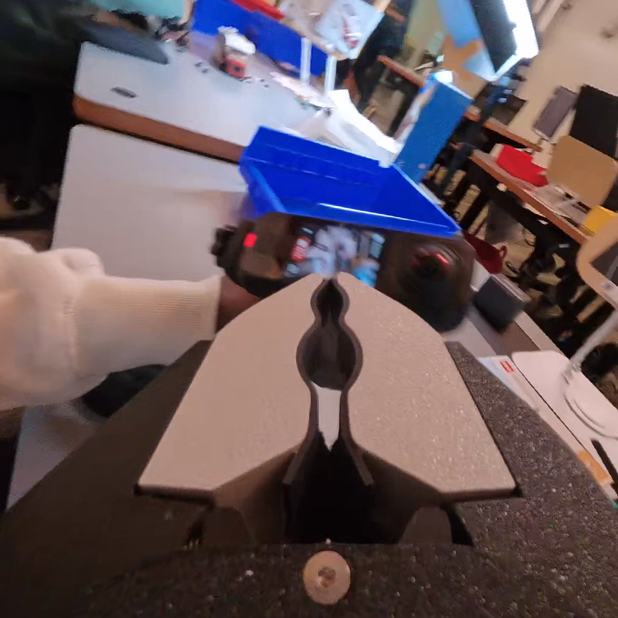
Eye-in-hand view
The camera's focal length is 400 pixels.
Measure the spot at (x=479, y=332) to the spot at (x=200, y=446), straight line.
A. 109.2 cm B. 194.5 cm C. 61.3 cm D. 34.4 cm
C. 61.3 cm
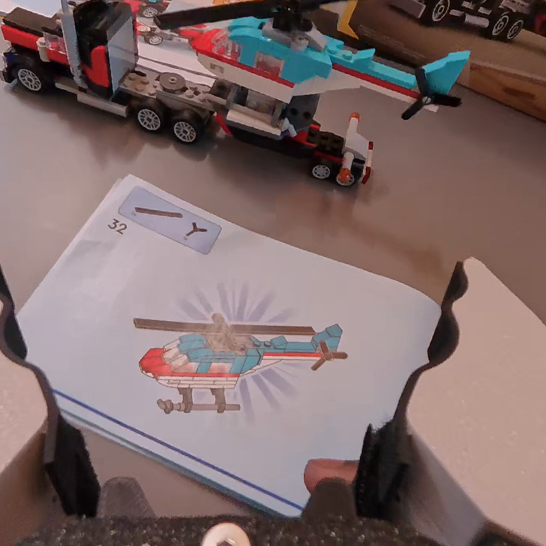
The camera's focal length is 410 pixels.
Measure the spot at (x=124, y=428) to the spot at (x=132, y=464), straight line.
1.5 cm
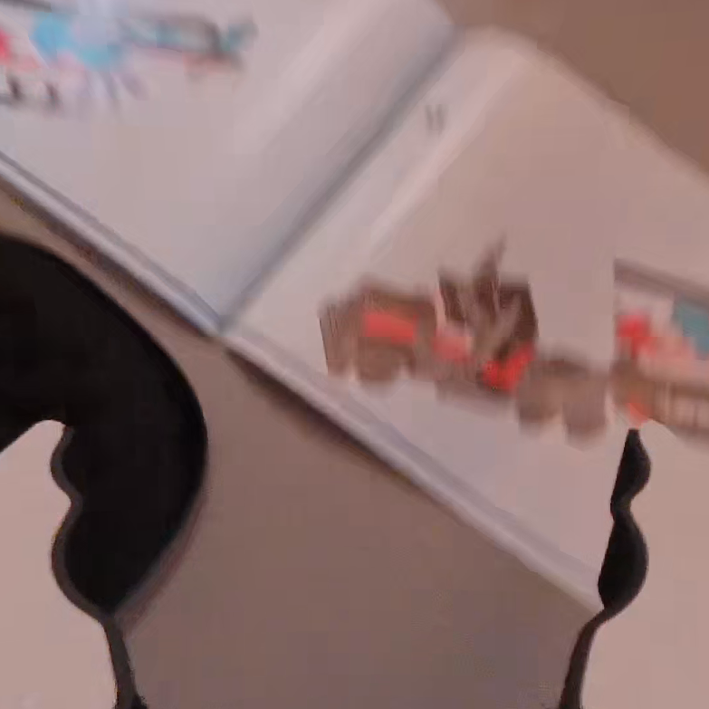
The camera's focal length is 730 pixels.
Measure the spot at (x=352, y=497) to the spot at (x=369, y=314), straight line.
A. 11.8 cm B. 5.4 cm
B. 5.4 cm
